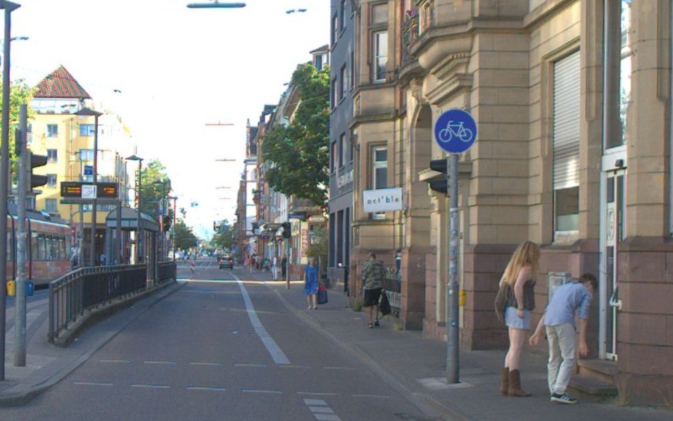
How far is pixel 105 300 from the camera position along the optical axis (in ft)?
91.6

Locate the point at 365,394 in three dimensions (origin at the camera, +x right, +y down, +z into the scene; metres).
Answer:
(0.35, 2.19, 14.20)

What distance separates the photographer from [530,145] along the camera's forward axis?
2047 centimetres

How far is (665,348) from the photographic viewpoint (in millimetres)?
11968

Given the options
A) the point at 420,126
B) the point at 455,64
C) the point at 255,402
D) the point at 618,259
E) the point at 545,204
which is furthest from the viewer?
the point at 420,126

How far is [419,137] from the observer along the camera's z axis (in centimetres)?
2689

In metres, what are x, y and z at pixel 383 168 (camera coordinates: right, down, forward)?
(1.49, -1.29, 36.98)

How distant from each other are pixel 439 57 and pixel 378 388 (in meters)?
8.21

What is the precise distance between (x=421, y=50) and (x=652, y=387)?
1097 centimetres

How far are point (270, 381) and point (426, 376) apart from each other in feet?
9.68

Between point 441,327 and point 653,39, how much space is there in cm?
1086

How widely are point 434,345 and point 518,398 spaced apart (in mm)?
8772

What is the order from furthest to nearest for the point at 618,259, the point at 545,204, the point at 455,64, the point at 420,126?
1. the point at 420,126
2. the point at 455,64
3. the point at 545,204
4. the point at 618,259

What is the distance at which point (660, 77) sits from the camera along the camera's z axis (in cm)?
1273

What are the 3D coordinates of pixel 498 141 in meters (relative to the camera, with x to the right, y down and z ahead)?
(2.83, -1.15, 20.46)

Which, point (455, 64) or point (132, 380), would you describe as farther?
point (455, 64)

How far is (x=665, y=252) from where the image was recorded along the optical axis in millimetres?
12038

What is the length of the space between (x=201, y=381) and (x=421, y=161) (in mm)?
13280

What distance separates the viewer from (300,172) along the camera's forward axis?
63.3m

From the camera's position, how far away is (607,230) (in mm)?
14294

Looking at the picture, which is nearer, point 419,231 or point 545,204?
point 545,204

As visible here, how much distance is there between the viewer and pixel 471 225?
20875mm

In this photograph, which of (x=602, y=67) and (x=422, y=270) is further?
(x=422, y=270)
